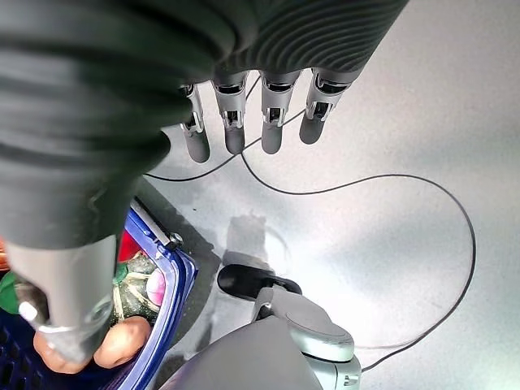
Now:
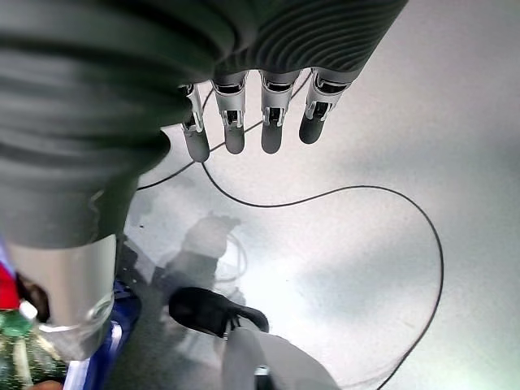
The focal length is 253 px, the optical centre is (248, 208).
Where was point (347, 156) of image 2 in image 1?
[378, 146]
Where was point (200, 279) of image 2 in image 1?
[242, 256]
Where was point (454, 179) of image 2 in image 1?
[492, 166]
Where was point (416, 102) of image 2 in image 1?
[454, 90]
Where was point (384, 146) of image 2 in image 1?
[417, 135]
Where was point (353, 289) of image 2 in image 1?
[380, 270]
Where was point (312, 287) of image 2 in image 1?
[340, 266]
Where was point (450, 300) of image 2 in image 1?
[480, 285]
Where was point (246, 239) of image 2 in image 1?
[281, 222]
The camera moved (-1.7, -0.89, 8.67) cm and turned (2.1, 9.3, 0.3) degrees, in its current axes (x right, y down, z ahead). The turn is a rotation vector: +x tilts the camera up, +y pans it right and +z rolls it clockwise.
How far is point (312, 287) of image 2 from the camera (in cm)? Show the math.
Same point in image 1: (340, 266)
Lens distortion: small
Corrected for the turn = (340, 266) rotated by (-2.1, -9.3, -0.3) degrees = (297, 273)
Shift in x = 297 - 312 = -15 px
Pixels from centre = 297 - 248 = 49 px
Depth = (focal length * move right - pixels from centre * move ahead) / shift = (253 * (-1.7) - 49 * 8.67) / (-15) = (-430.1 - 424.83) / (-15) = -854.93 / (-15) = 57.0 cm
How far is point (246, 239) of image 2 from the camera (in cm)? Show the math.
Same point in image 1: (281, 222)
Lens distortion: small
Corrected for the turn = (281, 222) rotated by (-2.1, -9.3, -0.3) degrees = (240, 231)
Shift in y = 231 - 239 = -8 px, too small to triangulate
Estimated depth: about 56.7 cm
